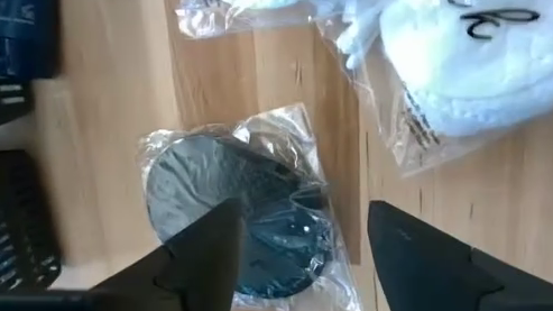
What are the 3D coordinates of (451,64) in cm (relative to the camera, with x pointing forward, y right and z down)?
(12.3, 5.9, -3.1)

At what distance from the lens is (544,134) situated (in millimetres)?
139

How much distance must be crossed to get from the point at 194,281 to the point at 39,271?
218 mm

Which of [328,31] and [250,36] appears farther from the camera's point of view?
[250,36]

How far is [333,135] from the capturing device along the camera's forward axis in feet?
0.547

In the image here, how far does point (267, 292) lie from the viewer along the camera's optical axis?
18.5cm

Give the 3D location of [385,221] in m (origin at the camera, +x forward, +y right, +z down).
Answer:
(0.087, 0.026, 0.016)

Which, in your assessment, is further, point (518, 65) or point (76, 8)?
point (76, 8)

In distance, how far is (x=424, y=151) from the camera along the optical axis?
15.4cm

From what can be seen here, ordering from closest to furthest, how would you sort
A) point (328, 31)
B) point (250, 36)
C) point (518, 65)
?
point (518, 65) → point (328, 31) → point (250, 36)

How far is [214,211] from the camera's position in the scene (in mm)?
93

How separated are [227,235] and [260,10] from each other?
0.101 meters

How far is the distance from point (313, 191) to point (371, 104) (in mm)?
46

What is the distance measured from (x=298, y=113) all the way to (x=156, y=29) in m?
0.086

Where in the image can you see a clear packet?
[243, 217]

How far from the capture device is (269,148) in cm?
16.8

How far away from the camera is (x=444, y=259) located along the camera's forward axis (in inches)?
2.64

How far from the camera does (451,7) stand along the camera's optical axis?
0.394 ft
